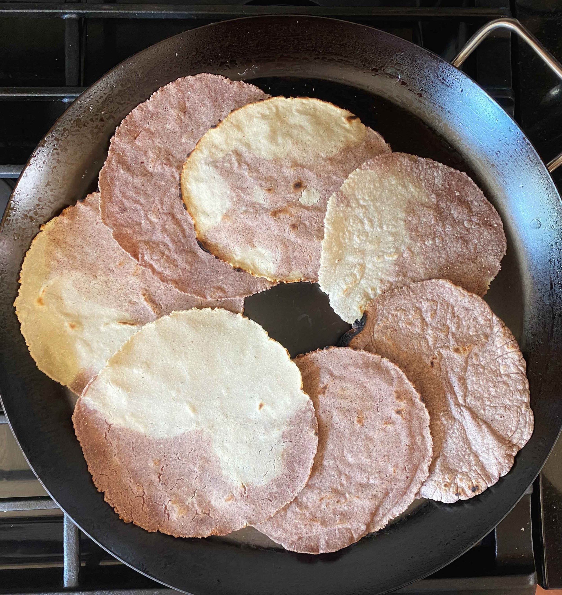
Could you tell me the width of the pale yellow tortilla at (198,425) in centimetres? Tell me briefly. Close to 14.7 centimeters.
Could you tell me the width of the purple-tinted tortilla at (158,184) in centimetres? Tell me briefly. Close to 12.8 centimeters.
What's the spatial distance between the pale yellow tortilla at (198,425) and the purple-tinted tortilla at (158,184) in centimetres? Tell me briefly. Roughly 15.5 centimeters in a straight line.
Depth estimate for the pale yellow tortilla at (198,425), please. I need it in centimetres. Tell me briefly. Maybe 45.6 centimeters.
